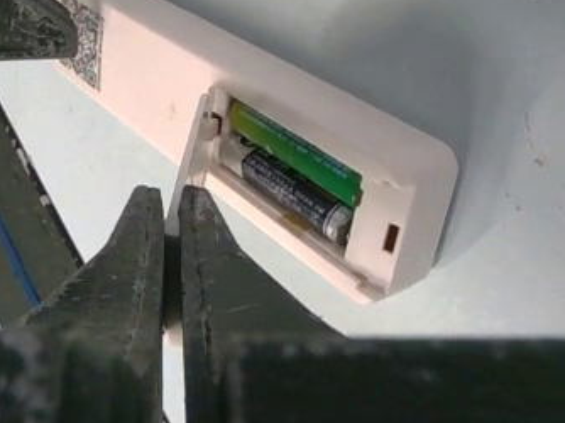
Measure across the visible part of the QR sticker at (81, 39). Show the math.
Real span ≈ 2.6 cm
Edge pixels: (81, 2), (83, 79)
Span in pixels = √((83 - 81)² + (79 - 2)²) = 77 px
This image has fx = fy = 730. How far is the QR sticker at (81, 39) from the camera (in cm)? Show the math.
Distance from the camera = focal length × real span / span in pixels = 730 × 2.6 / 77 = 24.6 cm
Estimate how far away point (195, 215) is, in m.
0.121
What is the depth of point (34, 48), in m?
0.219
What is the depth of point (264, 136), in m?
0.173
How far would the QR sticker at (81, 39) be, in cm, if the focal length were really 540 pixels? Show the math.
Distance from the camera = focal length × real span / span in pixels = 540 × 2.6 / 77 = 18.2 cm
